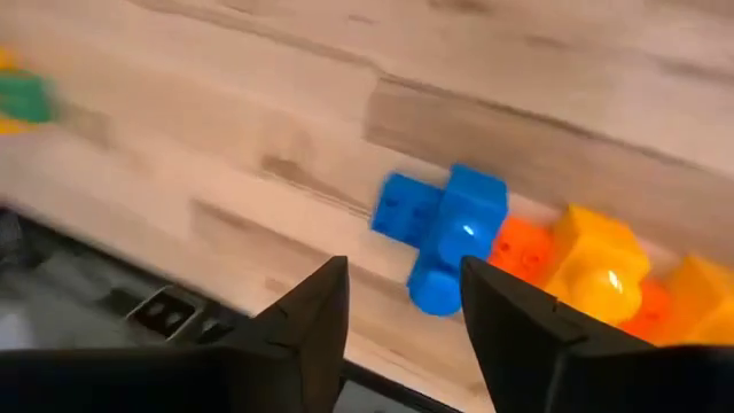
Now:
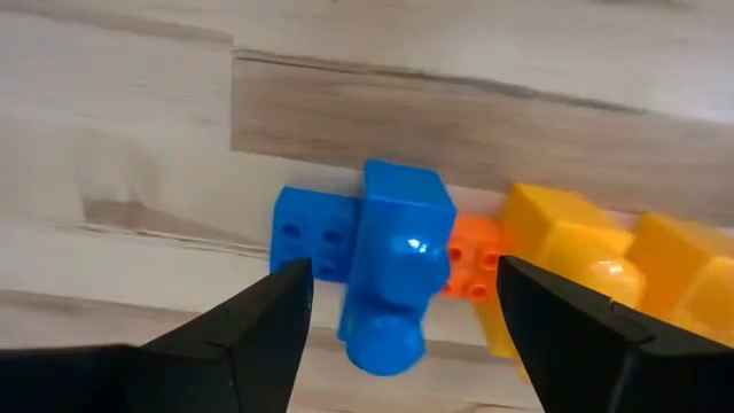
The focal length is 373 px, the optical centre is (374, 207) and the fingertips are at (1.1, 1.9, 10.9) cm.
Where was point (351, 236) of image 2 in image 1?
[431, 216]
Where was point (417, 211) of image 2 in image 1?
[478, 207]
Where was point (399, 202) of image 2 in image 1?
[468, 198]
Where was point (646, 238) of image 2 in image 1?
[682, 274]
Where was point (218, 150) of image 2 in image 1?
[352, 139]
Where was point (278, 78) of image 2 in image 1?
[406, 97]
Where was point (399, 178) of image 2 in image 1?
[474, 181]
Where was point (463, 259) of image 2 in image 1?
[512, 253]
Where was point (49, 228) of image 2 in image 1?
[239, 169]
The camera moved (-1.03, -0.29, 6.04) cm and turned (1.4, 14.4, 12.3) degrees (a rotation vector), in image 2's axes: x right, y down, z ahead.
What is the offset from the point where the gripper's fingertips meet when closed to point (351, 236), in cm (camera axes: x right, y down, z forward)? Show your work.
Same point in image 1: (431, 216)
Lens distortion: small, but there's too little parallax to triangulate reliably
Depth by eye ≈ 14.6 cm
Right of the camera = (x - centre x) * depth / focal length = (351 - 374) * 14.6 / 373 = -0.9 cm
Down from the camera = (y - centre y) * depth / focal length = (236 - 207) * 14.6 / 373 = 1.1 cm
Offset = (right, down, depth) - fingertips = (-0.9, 1.1, 14.6) - (1.1, 1.9, 10.9) = (-2.0, -0.8, 3.7) cm
Between the fingers? no
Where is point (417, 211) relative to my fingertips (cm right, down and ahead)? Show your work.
Same point in image 1: (478, 207)
Lens distortion: small
Without the rotation = (478, 207) rotated by (-1.4, -14.4, -12.3) degrees = (381, 204)
Parallax in x = 381 - 417 = -36 px
Pixels from centre = 381 - 374 = 7 px
Depth = (focal length * move right - pixels from centre * move ahead) / parallax = (373 * (-1.03) - 7 * 6.04) / (-36) = (-384.19 - 42.28) / (-36) = -426.47 / (-36) = 11.8 cm
Right of the camera = (x - centre x) * depth / focal length = (417 - 374) * 11.8 / 373 = 1.4 cm
Down from the camera = (y - centre y) * depth / focal length = (211 - 207) * 11.8 / 373 = 0.1 cm
Offset = (right, down, depth) - fingertips = (1.4, 0.1, 11.8) - (1.1, 1.9, 10.9) = (0.3, -1.8, 0.9) cm
Between the fingers? maybe
